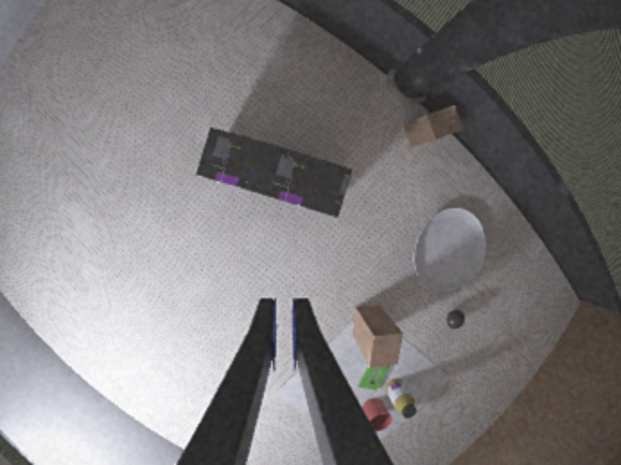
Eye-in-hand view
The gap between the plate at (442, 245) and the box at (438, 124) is 13.6 centimetres.
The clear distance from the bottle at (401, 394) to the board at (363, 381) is 2.1 centimetres.
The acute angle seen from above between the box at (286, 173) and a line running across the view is 17 degrees.
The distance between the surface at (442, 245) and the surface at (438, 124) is 24.7 centimetres.
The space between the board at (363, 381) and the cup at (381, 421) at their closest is 2.7 centimetres.
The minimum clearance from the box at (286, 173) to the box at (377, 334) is 19.4 centimetres.
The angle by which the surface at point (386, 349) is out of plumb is 90 degrees.
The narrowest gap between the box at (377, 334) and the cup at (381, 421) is 17.4 centimetres.
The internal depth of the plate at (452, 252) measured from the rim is 1.1 centimetres.
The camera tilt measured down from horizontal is 80 degrees.
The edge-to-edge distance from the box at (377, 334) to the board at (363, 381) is 7.0 centimetres.
